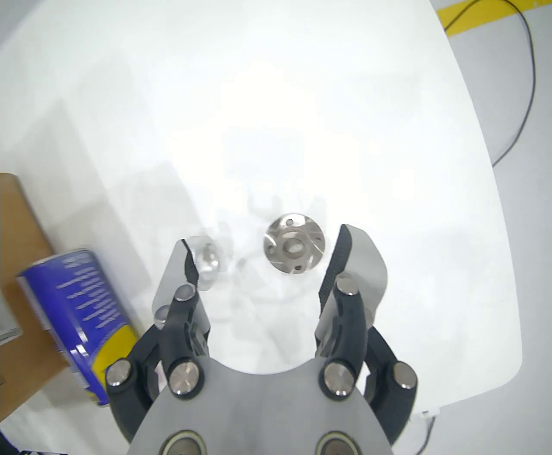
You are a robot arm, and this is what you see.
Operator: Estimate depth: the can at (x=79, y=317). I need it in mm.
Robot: Its depth is about 185mm.
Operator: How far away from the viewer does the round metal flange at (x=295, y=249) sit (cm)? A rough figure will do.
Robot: About 20cm.
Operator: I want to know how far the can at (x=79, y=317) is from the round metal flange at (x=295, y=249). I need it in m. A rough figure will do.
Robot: Around 0.21m, point to point.
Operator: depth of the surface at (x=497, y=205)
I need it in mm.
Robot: I'd estimate 171mm.
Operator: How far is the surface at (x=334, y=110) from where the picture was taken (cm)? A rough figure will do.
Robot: The depth is 17cm.
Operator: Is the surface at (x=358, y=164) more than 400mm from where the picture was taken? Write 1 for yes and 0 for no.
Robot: 0
